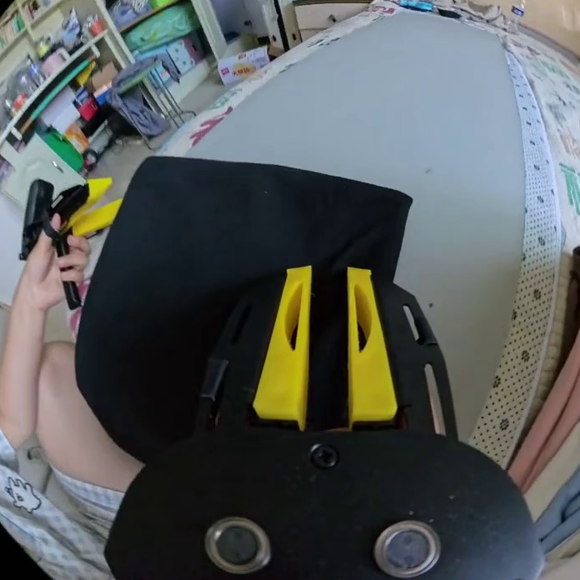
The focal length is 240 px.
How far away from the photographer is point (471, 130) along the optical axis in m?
0.263

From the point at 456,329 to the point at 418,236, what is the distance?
4.30 inches

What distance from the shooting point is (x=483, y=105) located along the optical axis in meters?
0.276

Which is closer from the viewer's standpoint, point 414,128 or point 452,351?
point 452,351

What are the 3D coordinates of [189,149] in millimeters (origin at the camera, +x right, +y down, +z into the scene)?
(-204, -265, 395)

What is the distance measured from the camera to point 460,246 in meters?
0.214

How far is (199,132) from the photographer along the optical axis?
41.6cm

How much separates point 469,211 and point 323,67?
53.2 cm

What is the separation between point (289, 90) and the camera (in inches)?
16.23

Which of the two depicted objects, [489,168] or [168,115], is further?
[168,115]

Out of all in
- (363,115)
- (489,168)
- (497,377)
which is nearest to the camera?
(497,377)

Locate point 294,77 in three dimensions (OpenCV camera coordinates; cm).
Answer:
(-1.1, -51.4, 43.7)

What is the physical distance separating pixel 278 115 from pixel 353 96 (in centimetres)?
15.2

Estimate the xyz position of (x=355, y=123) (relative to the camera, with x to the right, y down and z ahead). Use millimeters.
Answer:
(99, -275, 321)

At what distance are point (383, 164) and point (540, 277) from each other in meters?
0.252

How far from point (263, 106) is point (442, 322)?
50.9 centimetres

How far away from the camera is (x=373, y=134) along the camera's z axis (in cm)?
30.4

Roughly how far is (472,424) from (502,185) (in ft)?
1.025

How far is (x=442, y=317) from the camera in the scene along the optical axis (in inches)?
7.73

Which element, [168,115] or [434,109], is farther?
[168,115]

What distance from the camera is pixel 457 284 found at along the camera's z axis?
20.3 centimetres

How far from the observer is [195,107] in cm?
165.4

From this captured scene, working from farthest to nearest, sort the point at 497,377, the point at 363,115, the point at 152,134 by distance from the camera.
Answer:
the point at 152,134 → the point at 363,115 → the point at 497,377
